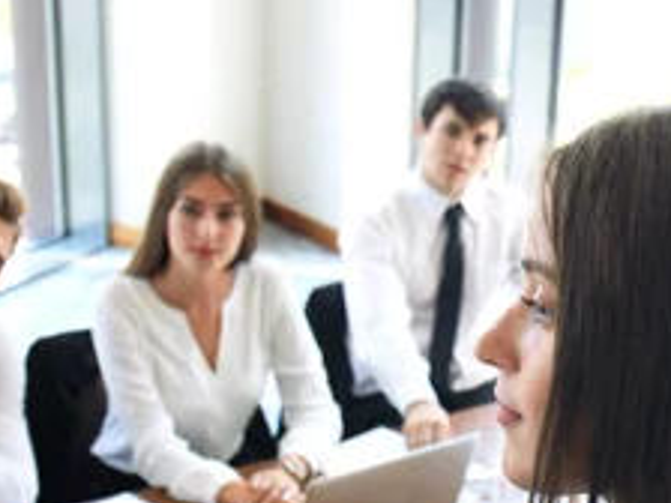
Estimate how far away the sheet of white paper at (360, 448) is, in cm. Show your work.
Endpoints: (322, 472), (404, 441)
True size ≈ 18.5 cm
Size in pixels = √((404 - 322)² + (472 - 441)²) = 88 px
Focal length ≈ 1370 px
Distance from the camera = focal length × true size / size in pixels = 1370 × 18.5 / 88 = 288.0 cm
